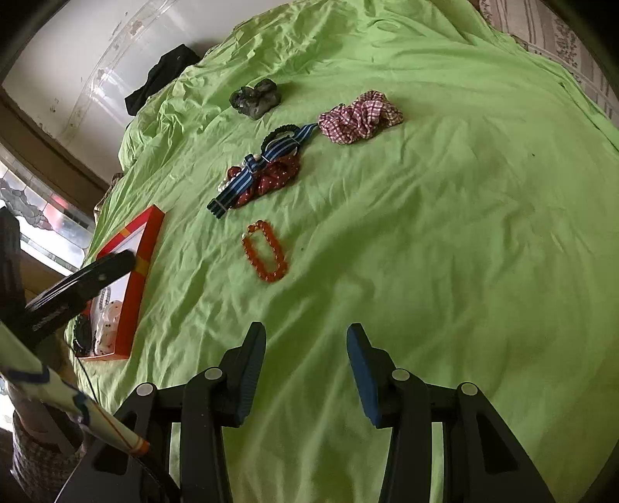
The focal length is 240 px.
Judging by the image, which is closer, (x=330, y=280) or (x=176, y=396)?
(x=176, y=396)

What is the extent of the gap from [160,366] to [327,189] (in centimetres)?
24.6

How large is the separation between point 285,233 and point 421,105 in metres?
0.212

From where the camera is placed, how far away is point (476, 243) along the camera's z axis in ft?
0.414

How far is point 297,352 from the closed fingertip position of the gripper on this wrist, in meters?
0.028

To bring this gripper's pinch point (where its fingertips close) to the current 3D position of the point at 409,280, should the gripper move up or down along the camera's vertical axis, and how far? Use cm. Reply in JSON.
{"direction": "up", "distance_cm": 2.8}

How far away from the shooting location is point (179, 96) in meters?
0.434

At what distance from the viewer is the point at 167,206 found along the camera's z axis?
0.370 m

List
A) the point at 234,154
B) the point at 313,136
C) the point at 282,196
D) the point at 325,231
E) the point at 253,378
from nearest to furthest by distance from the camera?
the point at 253,378, the point at 325,231, the point at 282,196, the point at 313,136, the point at 234,154

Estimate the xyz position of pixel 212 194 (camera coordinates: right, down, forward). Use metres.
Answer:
(-0.130, -0.102, 0.304)

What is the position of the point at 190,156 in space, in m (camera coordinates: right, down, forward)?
(-0.241, -0.233, 0.420)

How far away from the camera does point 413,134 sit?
0.186 m

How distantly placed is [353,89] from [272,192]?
0.217 meters

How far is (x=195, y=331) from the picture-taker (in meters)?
0.203

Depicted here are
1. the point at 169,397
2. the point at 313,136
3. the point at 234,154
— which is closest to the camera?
the point at 169,397

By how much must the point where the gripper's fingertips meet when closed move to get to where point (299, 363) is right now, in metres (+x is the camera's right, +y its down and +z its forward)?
(-0.005, 0.025, 0.015)

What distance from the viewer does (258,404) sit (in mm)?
138

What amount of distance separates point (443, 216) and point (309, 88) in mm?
356

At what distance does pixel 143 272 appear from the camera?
0.294 metres

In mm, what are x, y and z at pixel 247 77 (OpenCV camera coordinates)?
(-127, -416, 385)

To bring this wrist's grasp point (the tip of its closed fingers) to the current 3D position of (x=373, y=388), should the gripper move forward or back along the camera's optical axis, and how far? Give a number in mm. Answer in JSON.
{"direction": "back", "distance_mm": 57}

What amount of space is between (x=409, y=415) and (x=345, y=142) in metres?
0.235

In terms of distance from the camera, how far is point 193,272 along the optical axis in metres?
0.245

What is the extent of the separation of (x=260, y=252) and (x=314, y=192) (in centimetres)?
7.5

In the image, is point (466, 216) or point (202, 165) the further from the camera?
point (202, 165)

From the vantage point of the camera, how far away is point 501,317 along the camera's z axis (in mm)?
99

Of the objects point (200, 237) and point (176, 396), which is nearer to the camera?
point (176, 396)
